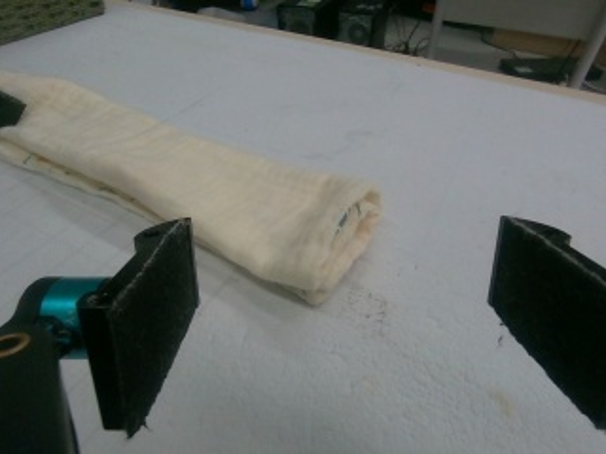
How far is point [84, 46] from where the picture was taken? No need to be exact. 427mm
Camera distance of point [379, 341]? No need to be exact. 175mm
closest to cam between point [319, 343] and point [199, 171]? Point [319, 343]
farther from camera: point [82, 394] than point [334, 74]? No
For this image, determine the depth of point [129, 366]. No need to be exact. 64mm
